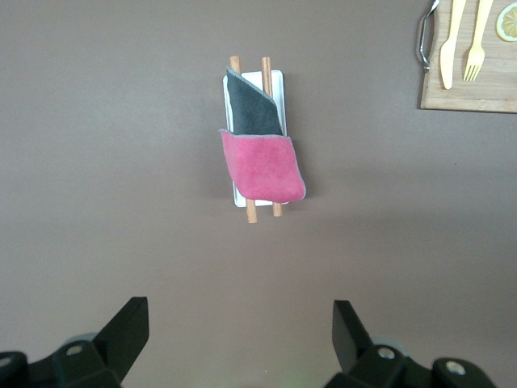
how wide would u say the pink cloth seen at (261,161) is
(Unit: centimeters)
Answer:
Looks like 11.5 centimeters.
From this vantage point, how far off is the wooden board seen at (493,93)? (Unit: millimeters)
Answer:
Depth: 539 millimeters.
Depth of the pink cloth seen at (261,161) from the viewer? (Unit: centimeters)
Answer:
46.7 centimeters, roughly.
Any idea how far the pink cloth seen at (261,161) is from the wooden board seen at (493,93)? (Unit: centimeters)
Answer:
The distance is about 42.8 centimeters.
